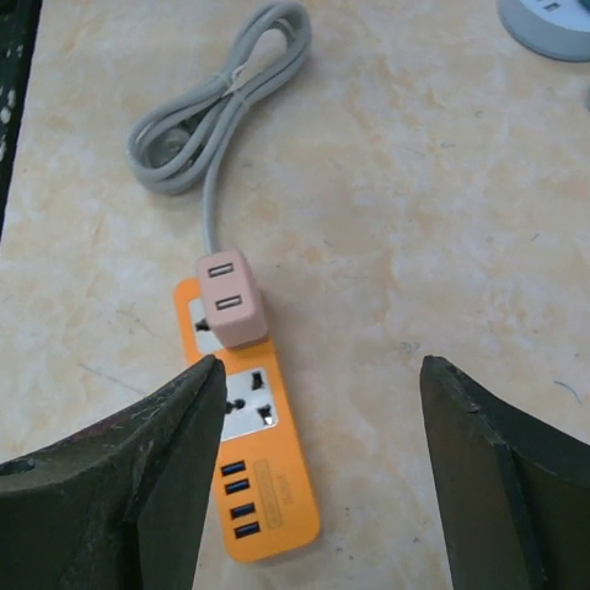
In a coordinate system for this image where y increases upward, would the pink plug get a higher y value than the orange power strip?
yes
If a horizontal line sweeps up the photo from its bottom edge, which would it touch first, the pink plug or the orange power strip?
the orange power strip
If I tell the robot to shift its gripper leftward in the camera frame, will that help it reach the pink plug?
yes
